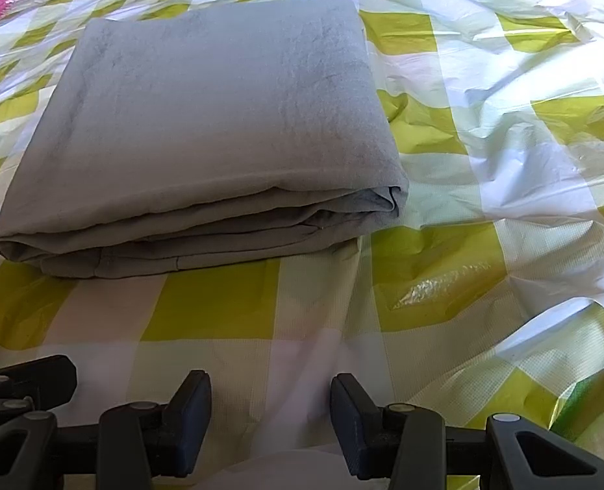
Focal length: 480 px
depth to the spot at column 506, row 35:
31.7 centimeters.
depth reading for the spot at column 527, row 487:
6.0 centimeters.
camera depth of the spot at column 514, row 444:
7.5 centimeters.
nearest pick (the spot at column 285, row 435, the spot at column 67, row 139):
The spot at column 285, row 435.
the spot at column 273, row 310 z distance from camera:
18.8 centimeters.
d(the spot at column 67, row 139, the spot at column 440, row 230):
20.0 centimeters.
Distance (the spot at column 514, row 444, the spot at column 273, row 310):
12.4 centimeters.
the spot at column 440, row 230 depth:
20.9 centimeters.
